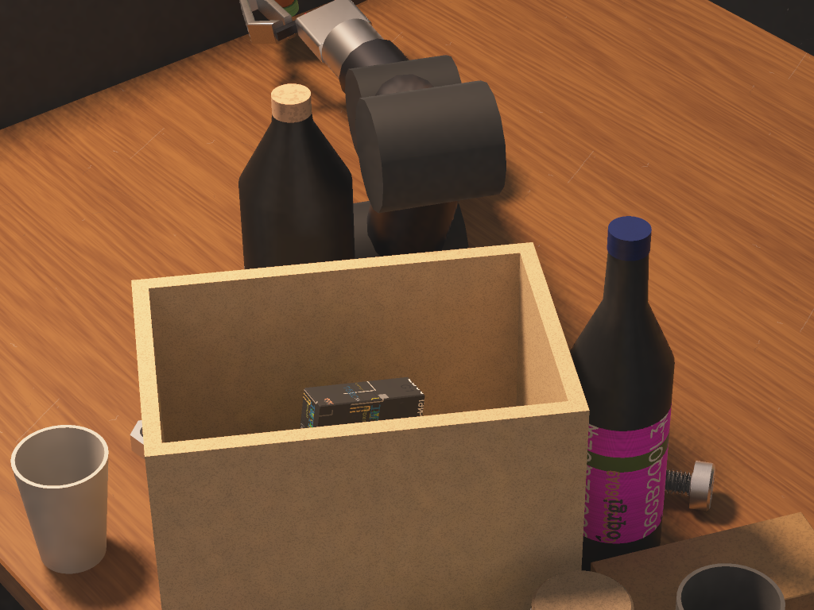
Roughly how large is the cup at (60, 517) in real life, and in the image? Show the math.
True span ≈ 11.3 cm
Edges: (60, 425), (60, 572)
Span in pixels = 572 − 425 = 147 px
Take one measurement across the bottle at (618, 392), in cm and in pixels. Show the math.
True span ≈ 6.4 cm
Edges: (584, 394), (671, 390)
Span in pixels = √((671 − 584)² + (394 − 390)²) = 87 px
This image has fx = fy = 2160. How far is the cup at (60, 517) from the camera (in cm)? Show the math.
Depth = focal length × true span ÷ span in pixels = 2160 × 11.3 ÷ 147 = 166.0 cm
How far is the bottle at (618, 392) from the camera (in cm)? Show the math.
Depth = focal length × true span ÷ span in pixels = 2160 × 6.4 ÷ 87 = 158.9 cm
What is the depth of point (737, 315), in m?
1.906
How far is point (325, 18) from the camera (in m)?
2.111
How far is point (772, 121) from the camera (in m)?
2.161
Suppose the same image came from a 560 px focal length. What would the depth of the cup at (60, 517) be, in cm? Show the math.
Depth = focal length × true span ÷ span in pixels = 560 × 11.3 ÷ 147 = 43.0 cm
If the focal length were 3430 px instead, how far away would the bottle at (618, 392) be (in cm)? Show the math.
Depth = focal length × true span ÷ span in pixels = 3430 × 6.4 ÷ 87 = 252.3 cm
